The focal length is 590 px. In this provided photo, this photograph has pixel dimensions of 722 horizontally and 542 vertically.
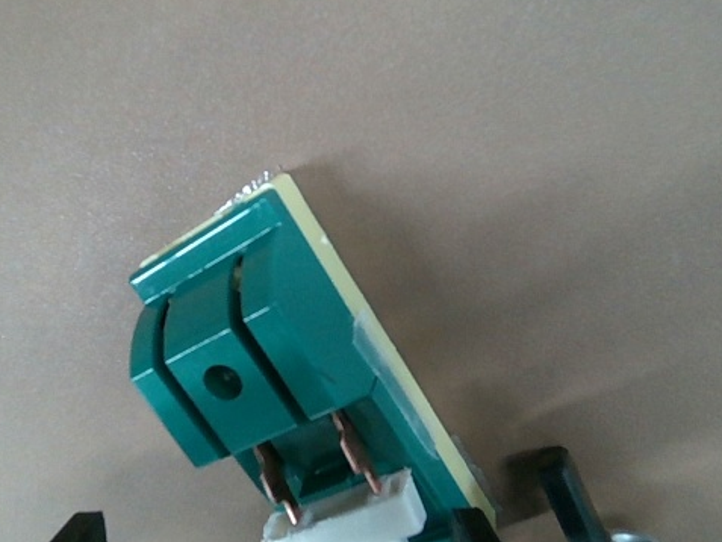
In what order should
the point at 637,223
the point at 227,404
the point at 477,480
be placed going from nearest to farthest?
the point at 227,404
the point at 637,223
the point at 477,480

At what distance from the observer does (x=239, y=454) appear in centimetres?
14.0

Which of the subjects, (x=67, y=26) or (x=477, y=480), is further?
(x=477, y=480)

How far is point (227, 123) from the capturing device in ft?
0.495

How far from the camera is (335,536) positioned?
0.433ft

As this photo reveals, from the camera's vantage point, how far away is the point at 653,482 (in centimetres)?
16.6

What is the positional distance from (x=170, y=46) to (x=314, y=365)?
0.089 m

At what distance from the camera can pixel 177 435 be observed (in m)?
0.127

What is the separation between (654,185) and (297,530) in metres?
0.116

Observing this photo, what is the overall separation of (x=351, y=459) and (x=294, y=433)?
0.017 meters

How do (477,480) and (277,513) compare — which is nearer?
(277,513)

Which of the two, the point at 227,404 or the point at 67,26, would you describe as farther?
the point at 67,26

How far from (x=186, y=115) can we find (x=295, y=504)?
4.04 inches

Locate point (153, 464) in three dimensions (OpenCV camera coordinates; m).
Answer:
(-0.071, 0.066, 0.191)

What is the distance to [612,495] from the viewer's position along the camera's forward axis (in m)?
0.170

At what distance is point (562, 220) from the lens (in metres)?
0.147

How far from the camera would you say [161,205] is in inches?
6.32

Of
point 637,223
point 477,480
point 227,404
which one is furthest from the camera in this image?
point 477,480

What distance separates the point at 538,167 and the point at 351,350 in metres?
0.062

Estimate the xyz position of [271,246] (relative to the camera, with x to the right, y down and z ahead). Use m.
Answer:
(-0.020, -0.005, 0.128)

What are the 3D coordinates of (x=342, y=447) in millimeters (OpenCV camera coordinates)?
(-4, 40, 130)

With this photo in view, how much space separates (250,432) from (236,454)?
0.020 m

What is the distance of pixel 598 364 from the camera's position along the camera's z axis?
158 millimetres
